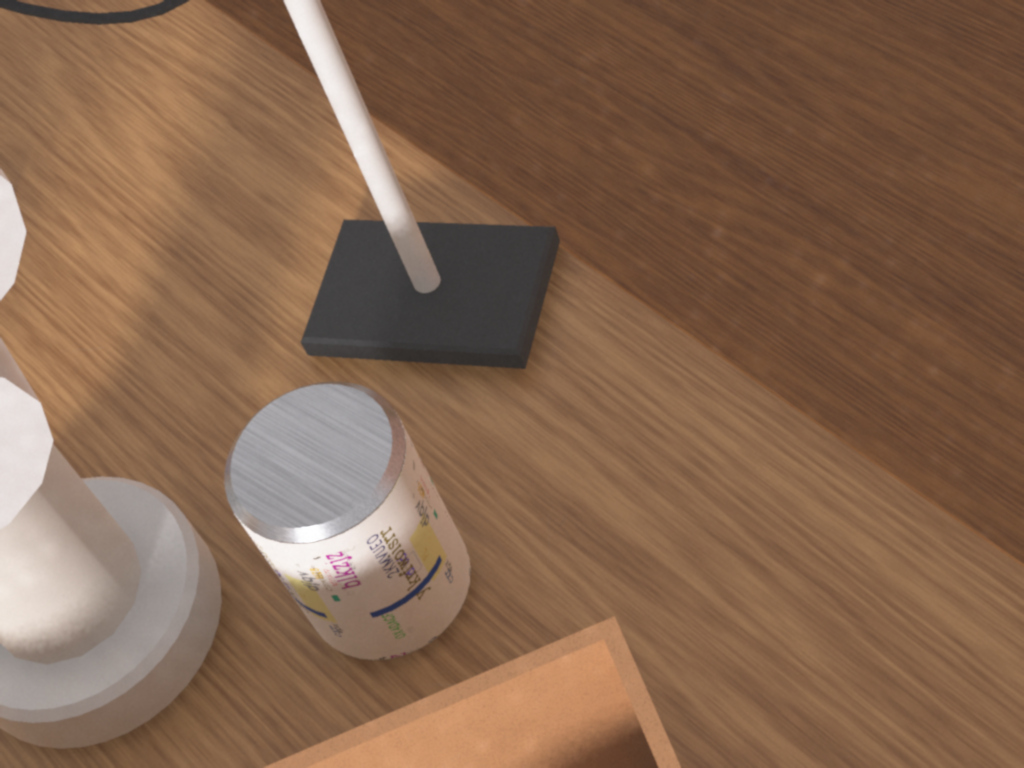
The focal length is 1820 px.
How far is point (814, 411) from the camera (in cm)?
166.7
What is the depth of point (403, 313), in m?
0.861
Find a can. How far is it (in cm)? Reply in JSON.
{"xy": [349, 519], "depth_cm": 68.8}
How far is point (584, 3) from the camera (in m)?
2.041
